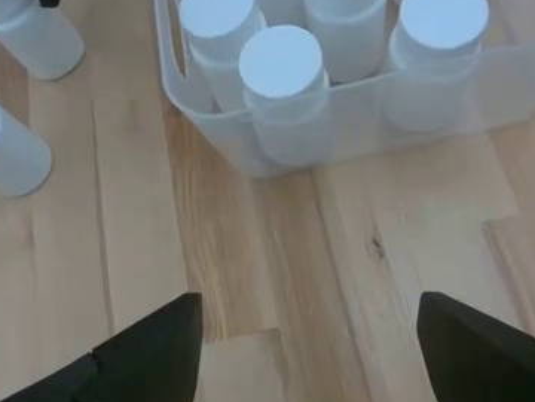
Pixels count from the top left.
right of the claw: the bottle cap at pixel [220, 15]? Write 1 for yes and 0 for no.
0
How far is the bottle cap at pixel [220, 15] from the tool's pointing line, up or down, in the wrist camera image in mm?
69 mm up
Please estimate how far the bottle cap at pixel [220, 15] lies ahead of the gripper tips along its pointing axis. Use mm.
140 mm
